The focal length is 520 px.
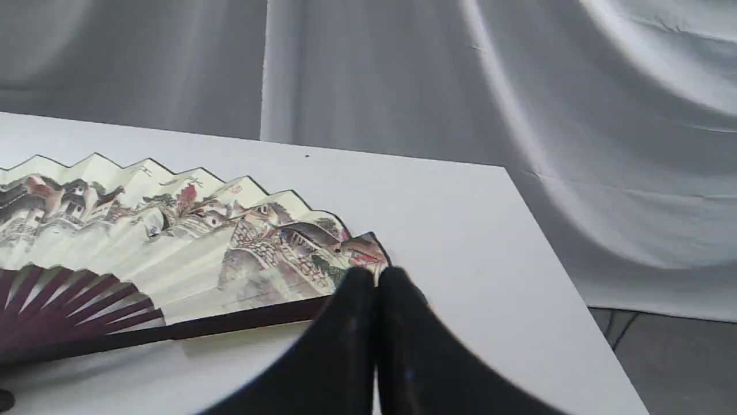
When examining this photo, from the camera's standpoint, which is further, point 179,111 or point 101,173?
point 179,111

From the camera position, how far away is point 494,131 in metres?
1.473

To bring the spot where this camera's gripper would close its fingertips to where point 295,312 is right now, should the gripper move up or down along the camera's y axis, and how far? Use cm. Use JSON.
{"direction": "down", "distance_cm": 7.0}

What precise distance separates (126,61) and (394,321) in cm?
148.6

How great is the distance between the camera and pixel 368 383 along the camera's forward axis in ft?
0.251

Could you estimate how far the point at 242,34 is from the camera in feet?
4.357

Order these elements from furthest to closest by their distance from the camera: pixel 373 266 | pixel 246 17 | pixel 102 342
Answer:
pixel 246 17 → pixel 373 266 → pixel 102 342

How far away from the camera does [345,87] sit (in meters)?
1.406

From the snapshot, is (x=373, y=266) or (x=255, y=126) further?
(x=255, y=126)

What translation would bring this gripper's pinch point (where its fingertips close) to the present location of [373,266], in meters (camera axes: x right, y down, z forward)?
(0.000, 0.047, 0.341)

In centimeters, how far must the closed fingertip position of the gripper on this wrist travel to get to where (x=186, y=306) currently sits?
29.4

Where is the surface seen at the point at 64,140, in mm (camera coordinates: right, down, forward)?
(-368, -46, 626)

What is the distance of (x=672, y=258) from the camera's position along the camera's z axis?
1721 millimetres

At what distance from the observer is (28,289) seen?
0.374 m

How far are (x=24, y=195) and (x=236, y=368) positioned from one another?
0.288 m

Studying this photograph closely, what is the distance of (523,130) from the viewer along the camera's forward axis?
1.483m

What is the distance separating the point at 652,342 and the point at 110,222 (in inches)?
66.50

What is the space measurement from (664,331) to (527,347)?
1.576 meters

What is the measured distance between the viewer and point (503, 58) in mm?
1402

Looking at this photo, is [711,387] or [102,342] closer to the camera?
[102,342]

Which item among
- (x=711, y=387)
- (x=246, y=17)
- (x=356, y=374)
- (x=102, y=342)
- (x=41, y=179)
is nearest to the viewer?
(x=356, y=374)

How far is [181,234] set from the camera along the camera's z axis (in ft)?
1.506

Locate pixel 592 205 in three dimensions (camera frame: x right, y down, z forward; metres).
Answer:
(0.668, 0.079, 1.606)

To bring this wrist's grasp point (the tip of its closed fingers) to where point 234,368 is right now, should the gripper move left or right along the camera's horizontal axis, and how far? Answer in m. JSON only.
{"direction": "left", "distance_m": 0.095}

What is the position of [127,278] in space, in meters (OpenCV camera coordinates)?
(-0.186, 0.074, 0.396)

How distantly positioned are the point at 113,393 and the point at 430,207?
0.362m

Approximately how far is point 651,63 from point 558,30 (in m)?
0.288
